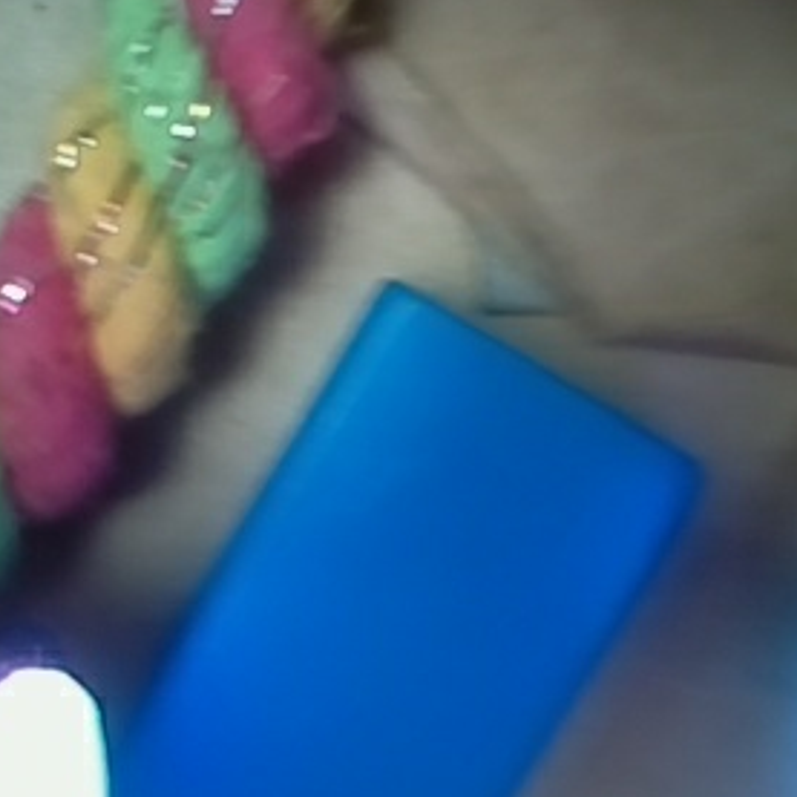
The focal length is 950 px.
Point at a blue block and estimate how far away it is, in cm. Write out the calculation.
Pixel: (389, 686)
Endpoints: (197, 603), (516, 793)
Apparent span = √((516 - 197)² + (793 - 603)²) = 371 px
Physical span ≈ 3.0 cm
Depth = focal length · physical span / apparent span = 950 · 3.0 / 371 = 7.7 cm
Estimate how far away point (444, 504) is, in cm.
7.6
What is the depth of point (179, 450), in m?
0.086
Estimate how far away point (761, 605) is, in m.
0.086
